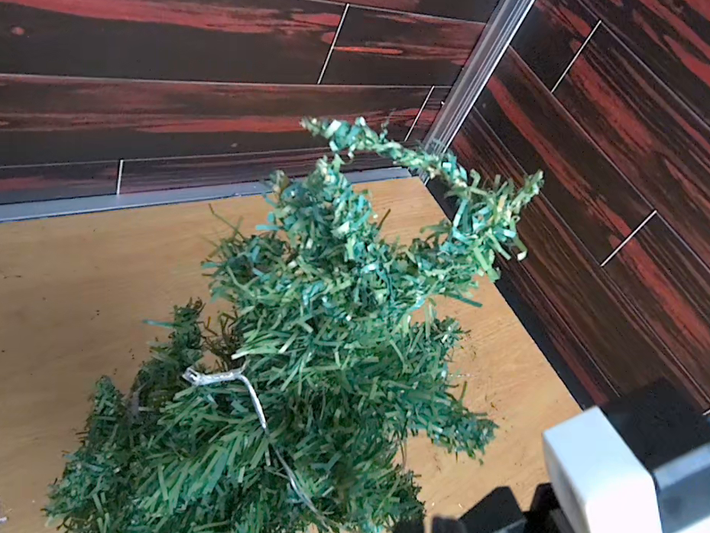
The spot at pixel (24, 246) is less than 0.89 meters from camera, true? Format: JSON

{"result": true}

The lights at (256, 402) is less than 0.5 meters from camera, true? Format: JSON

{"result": true}

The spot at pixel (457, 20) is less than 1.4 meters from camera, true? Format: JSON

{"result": true}

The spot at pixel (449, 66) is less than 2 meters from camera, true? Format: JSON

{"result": true}

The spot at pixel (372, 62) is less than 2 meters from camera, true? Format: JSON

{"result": true}

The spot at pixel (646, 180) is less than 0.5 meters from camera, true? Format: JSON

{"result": false}

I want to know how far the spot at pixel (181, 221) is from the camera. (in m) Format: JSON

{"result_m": 0.673}

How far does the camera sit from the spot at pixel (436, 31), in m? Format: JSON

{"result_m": 0.729}

